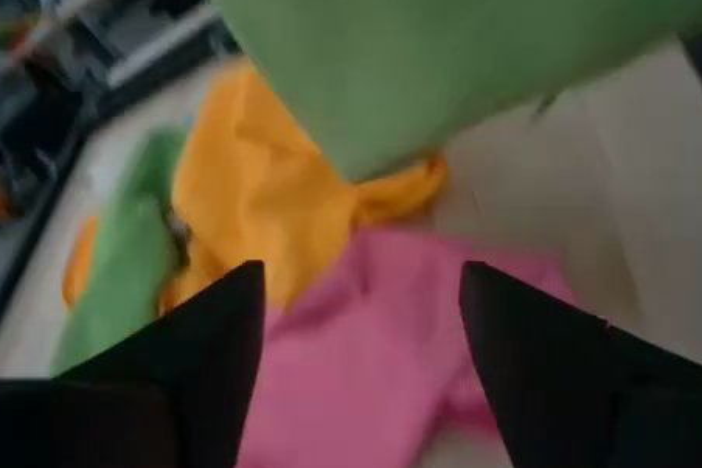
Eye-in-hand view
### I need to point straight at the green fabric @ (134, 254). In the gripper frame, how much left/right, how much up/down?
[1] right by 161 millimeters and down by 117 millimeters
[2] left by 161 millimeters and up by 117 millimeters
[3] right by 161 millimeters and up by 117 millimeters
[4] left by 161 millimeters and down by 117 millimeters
[4] left by 161 millimeters and down by 117 millimeters

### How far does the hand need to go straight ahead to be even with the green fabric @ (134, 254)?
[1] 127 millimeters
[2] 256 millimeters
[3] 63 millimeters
[2] 256 millimeters

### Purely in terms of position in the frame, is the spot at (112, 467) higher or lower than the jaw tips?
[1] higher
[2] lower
[2] lower

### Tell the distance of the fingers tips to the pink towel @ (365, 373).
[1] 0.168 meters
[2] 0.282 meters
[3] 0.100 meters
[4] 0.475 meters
[1] 0.168 meters

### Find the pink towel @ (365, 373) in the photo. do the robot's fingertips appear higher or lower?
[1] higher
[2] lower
[1] higher

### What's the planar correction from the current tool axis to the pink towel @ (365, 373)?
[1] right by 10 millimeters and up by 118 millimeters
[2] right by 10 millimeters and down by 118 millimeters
[2] right by 10 millimeters and down by 118 millimeters

